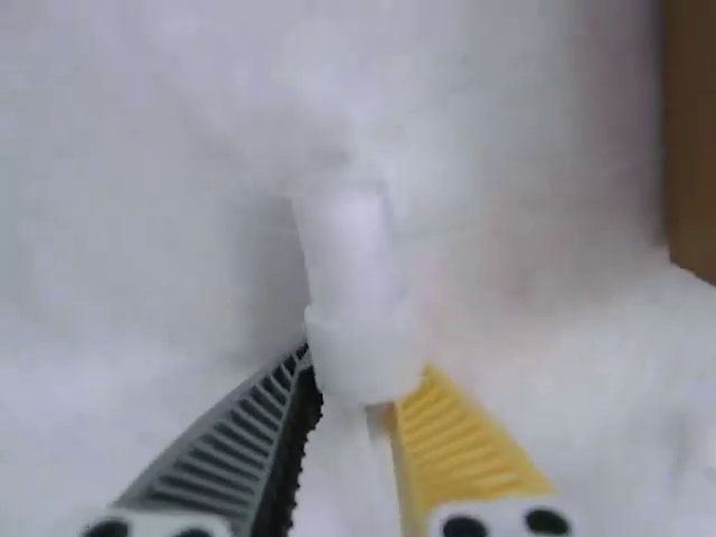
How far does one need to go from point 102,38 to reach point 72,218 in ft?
0.123

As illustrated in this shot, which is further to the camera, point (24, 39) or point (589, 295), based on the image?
point (589, 295)

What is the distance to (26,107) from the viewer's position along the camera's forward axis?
101mm

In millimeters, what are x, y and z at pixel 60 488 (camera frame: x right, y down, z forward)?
(-74, 54, 125)

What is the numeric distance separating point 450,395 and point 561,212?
5.1 centimetres

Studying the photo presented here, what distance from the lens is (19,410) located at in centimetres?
11.9

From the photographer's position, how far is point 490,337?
130mm

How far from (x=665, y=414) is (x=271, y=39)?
0.468 feet

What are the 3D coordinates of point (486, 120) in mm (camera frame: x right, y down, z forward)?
(28, -33, 112)

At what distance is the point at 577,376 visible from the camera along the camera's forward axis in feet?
0.449

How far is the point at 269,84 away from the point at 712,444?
0.158m

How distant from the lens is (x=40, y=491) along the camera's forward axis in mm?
125

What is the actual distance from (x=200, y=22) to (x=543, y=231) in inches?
3.46

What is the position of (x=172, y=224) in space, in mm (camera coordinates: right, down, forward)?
(-41, -10, 111)

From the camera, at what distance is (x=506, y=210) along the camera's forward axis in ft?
0.390

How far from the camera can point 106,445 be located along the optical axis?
12.4 centimetres

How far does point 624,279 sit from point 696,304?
2.3cm

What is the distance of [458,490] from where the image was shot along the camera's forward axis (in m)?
0.087

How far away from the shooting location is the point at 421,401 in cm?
10.8

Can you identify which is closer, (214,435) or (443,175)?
(214,435)

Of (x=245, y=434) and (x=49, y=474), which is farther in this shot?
(x=49, y=474)
